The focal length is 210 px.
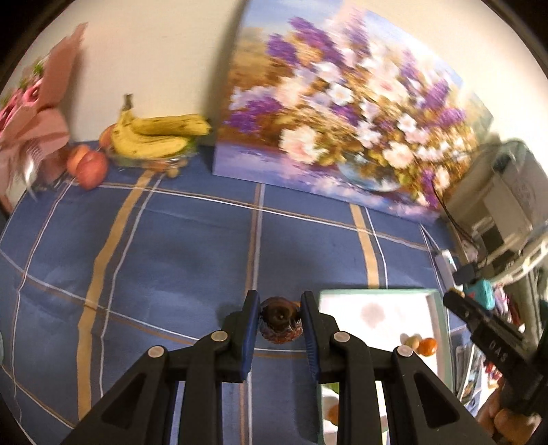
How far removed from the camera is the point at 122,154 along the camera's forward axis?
0.934 feet

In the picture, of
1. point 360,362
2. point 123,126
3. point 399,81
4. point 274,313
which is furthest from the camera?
point 123,126

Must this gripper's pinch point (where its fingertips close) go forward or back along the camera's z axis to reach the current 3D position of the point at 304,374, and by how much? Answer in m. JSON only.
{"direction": "forward", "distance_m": 0.104}

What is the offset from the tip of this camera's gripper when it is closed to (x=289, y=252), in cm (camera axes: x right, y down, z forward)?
(2.0, -1.7, 19.6)

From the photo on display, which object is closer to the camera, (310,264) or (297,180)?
(310,264)

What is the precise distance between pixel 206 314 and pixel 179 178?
0.835 feet

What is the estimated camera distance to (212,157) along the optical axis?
0.410m

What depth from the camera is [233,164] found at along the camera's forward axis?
1.205ft

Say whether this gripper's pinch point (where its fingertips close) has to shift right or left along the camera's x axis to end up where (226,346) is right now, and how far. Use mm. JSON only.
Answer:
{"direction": "left", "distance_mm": 19}

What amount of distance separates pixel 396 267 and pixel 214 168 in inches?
15.89

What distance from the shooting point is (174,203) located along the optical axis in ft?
1.051

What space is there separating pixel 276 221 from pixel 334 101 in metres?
0.233

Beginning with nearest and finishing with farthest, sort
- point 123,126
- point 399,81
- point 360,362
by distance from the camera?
point 360,362 → point 399,81 → point 123,126

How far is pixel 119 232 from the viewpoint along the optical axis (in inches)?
10.37

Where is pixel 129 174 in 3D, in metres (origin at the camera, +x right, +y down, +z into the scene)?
(-0.296, -0.133, 0.331)

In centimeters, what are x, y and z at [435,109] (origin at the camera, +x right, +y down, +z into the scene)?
(31.7, -26.2, 26.8)

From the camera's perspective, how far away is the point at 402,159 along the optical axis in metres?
0.358

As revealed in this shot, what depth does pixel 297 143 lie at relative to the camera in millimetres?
344

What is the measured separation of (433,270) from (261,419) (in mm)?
477

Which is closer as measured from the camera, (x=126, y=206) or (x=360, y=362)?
(x=360, y=362)

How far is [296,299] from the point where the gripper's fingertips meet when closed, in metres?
0.168

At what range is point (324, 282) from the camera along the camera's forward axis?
31.3 centimetres

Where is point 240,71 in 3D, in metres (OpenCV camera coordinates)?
(-0.058, -0.265, 0.247)

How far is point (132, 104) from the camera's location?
0.297 meters

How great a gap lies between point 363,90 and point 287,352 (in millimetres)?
422

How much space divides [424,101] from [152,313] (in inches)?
22.47
